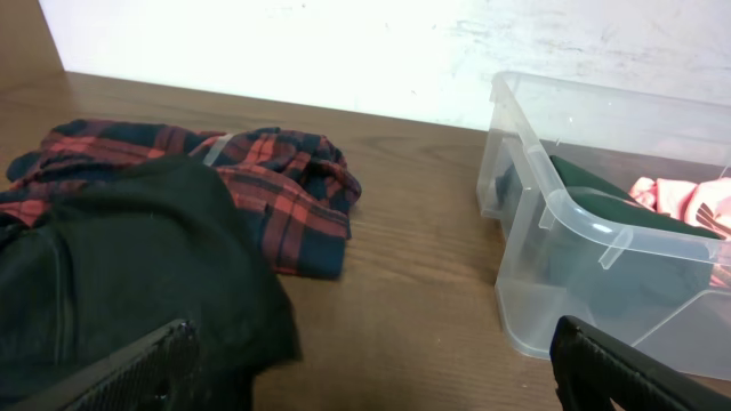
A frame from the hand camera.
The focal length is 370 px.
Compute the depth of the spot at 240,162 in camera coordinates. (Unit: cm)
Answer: 34.3 cm.
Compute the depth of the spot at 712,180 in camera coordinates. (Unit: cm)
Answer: 43.8 cm.
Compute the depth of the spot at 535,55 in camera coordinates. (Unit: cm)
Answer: 53.8 cm.
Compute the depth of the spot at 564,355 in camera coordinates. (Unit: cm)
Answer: 8.5 cm.
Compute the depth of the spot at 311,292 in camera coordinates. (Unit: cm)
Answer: 30.2 cm.
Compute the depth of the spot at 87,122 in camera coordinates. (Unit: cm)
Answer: 38.7 cm.
